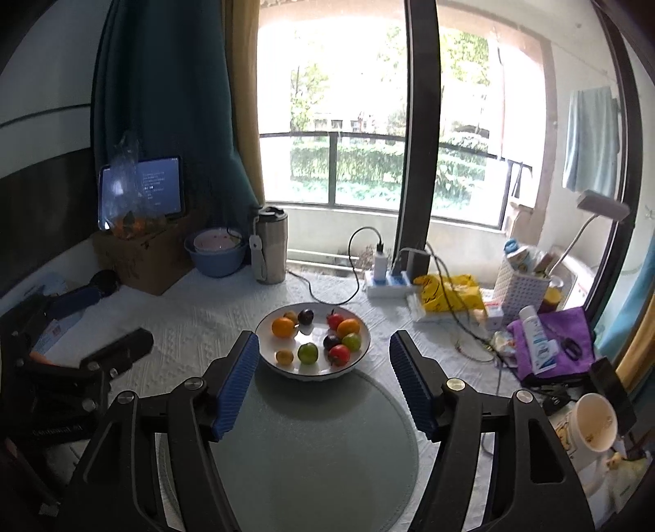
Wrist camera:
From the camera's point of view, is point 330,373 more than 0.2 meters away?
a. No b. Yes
b
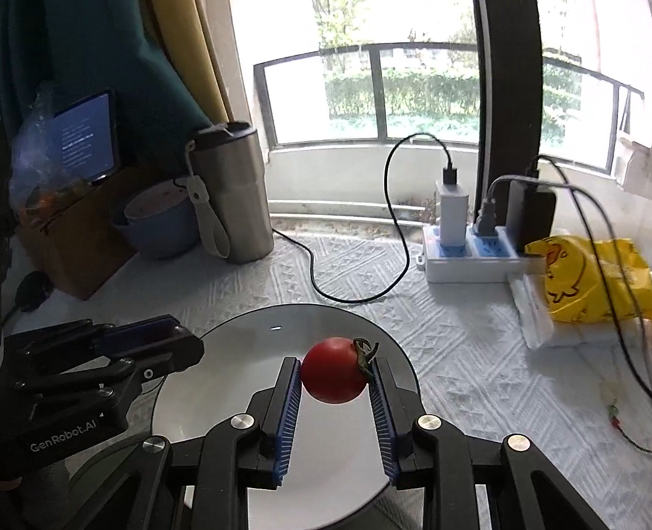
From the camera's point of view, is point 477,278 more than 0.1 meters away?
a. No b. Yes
b
